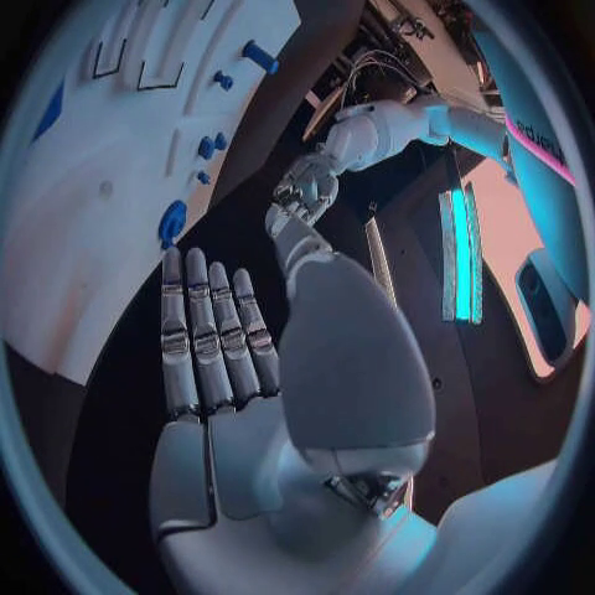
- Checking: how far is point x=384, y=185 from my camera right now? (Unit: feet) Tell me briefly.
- 6.3 feet from the camera.
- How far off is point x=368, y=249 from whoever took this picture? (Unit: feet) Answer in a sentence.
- The camera is 7.3 feet from point x=368, y=249.
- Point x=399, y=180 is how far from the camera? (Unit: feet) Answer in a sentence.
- I'd say 6.0 feet.
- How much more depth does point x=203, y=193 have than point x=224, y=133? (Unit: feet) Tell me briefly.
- 0.3 feet more distance.
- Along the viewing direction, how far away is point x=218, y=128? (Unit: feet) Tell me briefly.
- Roughly 0.6 feet.
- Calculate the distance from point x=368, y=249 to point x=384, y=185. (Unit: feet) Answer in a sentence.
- The distance is about 2.6 feet.
